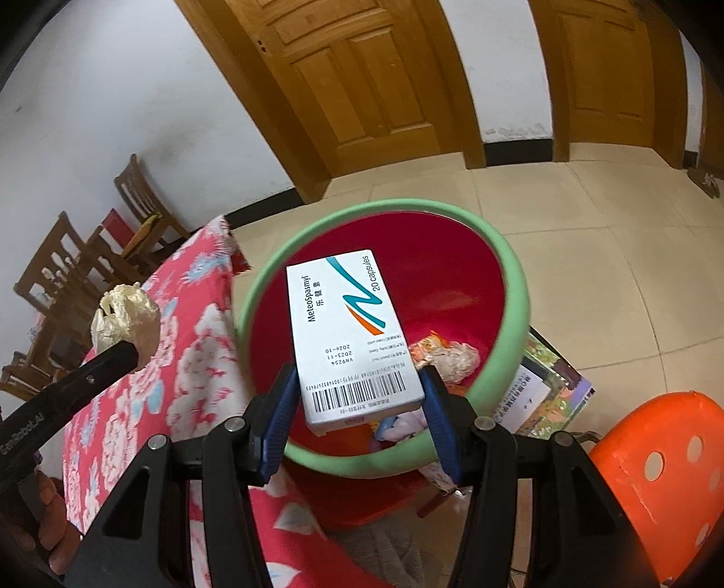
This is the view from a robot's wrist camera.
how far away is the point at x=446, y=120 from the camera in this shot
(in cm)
113 cm
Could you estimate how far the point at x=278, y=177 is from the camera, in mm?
1381 mm
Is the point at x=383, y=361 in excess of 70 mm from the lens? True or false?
True
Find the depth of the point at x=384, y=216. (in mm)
270 mm
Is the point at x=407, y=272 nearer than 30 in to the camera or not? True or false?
True
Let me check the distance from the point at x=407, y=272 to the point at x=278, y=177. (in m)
1.34 m
